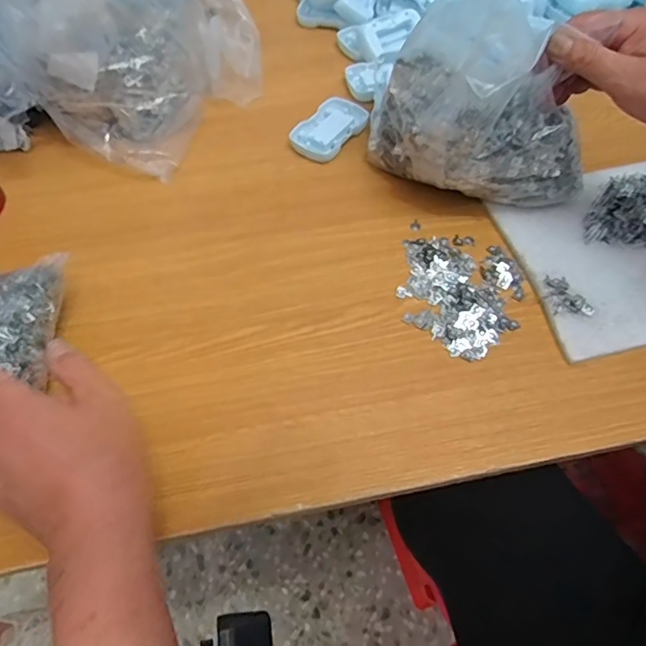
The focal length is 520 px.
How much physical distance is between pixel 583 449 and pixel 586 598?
0.478ft

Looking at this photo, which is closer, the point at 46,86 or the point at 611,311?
the point at 611,311

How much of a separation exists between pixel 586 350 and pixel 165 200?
0.41 meters

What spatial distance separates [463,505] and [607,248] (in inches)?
10.58

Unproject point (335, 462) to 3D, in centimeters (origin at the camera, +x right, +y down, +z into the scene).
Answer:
(0.9, 10.1, 38.7)

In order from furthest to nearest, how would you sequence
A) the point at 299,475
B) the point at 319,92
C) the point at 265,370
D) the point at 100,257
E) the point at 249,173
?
the point at 319,92
the point at 249,173
the point at 100,257
the point at 265,370
the point at 299,475

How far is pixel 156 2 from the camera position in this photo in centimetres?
51.1

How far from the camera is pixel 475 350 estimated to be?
43.3cm

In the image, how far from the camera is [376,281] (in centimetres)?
47.1

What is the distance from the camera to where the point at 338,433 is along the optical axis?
1.306 ft

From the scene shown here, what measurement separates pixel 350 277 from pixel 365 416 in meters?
0.13

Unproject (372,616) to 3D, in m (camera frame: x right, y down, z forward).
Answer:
(0.092, 0.544, 1.010)

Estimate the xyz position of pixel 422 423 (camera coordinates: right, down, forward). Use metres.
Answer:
(0.075, 0.076, 0.404)

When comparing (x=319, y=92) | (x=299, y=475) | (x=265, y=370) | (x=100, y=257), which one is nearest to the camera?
(x=299, y=475)

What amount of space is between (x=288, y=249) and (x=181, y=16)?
29.1 cm

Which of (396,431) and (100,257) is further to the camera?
(100,257)

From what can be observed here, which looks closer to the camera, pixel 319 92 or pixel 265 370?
pixel 265 370

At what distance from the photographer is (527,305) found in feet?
1.50

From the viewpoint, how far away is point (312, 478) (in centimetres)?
38.1

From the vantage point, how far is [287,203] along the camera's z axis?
521 millimetres

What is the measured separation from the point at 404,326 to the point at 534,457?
0.14m

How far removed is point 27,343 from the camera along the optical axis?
0.38m

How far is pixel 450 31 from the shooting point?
0.43 meters
